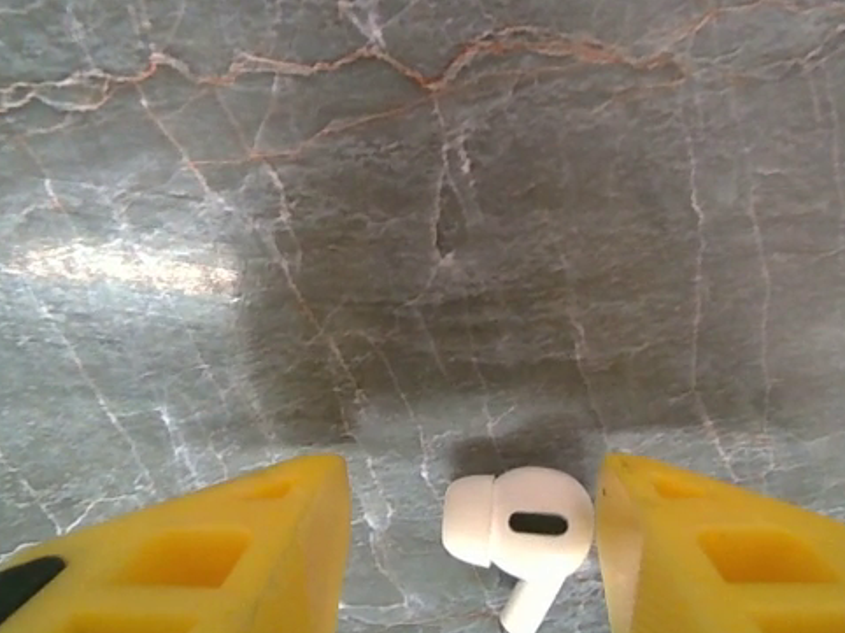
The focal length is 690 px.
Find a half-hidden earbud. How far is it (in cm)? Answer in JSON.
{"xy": [521, 521], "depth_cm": 9.8}
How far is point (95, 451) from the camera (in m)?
0.101
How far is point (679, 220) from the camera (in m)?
0.091
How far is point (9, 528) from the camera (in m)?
0.106
